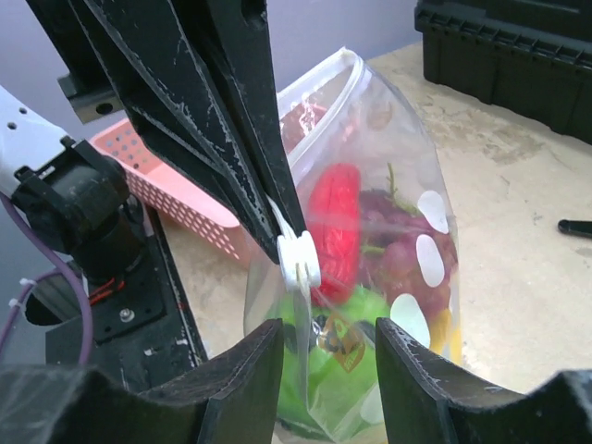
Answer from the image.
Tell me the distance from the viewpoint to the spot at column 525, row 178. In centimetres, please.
Around 46.3 cm.
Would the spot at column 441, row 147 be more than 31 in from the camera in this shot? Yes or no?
No
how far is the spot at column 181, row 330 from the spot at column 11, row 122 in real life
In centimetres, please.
Around 23.4 cm.
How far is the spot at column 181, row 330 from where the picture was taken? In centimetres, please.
Close to 40.5 cm.
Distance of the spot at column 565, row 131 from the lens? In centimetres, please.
It's about 50.0 cm away.
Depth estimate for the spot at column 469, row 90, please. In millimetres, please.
605 mm from the camera.
